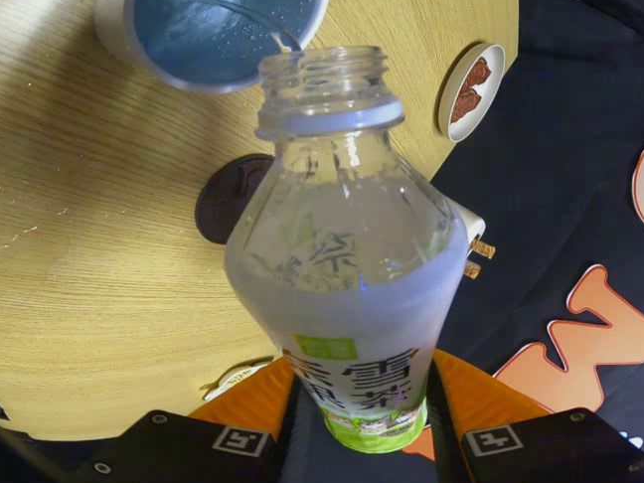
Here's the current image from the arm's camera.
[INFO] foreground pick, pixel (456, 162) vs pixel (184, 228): Pixel (184, 228)
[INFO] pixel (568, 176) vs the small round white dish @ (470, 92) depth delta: 8 cm
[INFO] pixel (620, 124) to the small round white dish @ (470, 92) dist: 41 cm
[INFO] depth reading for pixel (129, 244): 24 cm
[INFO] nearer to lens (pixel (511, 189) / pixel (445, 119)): Pixel (445, 119)
